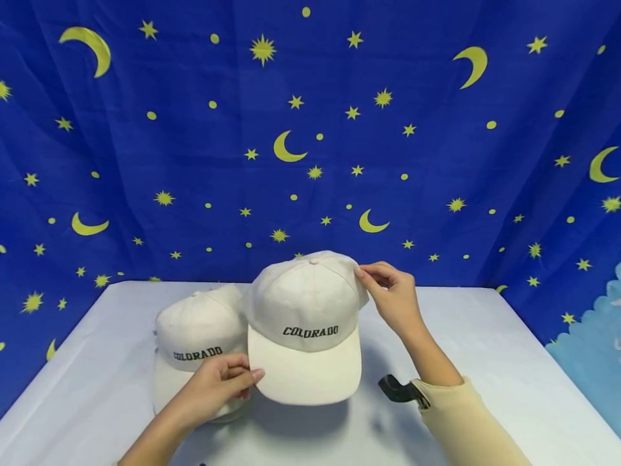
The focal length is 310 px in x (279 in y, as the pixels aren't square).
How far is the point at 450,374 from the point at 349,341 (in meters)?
0.144

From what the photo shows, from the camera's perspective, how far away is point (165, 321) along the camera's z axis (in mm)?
499

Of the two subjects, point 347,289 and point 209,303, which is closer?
point 347,289

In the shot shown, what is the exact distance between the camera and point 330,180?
662mm

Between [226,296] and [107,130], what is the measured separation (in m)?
0.386

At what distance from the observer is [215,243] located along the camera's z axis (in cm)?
72.8

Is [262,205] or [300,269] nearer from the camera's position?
[300,269]

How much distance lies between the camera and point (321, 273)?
436mm

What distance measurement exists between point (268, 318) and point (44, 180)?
496 millimetres

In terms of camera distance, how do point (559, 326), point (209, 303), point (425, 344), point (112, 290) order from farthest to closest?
point (112, 290) → point (559, 326) → point (209, 303) → point (425, 344)

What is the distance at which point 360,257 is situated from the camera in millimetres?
777

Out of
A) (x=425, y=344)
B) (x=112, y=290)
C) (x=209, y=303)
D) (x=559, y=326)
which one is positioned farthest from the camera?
(x=112, y=290)

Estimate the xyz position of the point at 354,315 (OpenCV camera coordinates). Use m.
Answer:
(0.067, 0.143, 0.479)

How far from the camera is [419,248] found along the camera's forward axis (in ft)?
2.462

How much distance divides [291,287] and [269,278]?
1.79 inches

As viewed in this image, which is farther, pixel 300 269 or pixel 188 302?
pixel 188 302

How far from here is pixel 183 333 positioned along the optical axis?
481mm

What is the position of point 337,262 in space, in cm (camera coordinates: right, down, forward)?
(4.0, 4.9, 46.0)

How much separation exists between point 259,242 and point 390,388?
444mm

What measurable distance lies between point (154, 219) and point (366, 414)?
590 mm

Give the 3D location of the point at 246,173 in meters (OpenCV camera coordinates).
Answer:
(-0.133, -0.138, 0.630)

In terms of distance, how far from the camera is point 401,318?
441mm

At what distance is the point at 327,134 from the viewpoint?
0.604m
